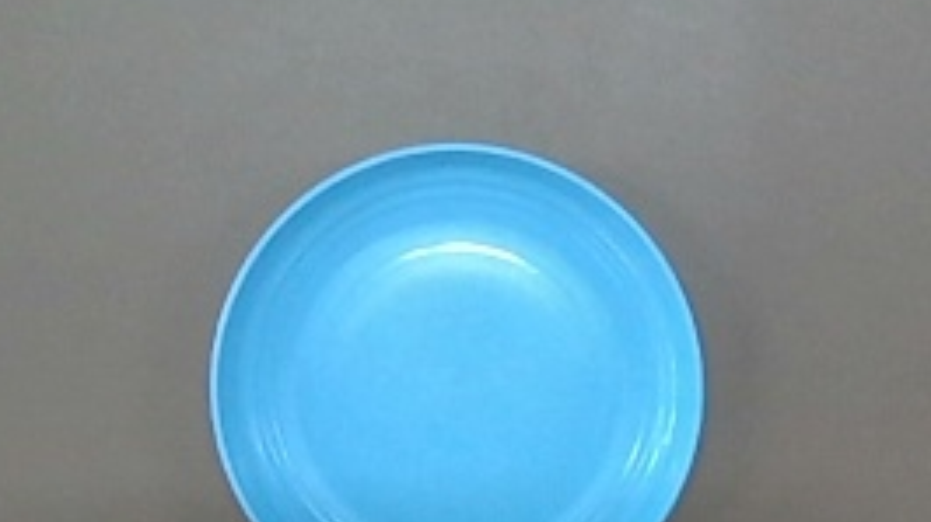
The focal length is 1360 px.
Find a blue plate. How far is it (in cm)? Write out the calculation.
Position in the image: (460, 376)
Edge pixels: (211, 387), (701, 387)
Span in the image = 701 - 211 = 490 px
Physical span ≈ 19.7 cm
Depth = focal length * physical span / span in the image = 1360 * 19.7 / 490 = 54.7 cm
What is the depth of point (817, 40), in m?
0.548
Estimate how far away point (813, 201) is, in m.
0.559
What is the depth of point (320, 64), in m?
0.545
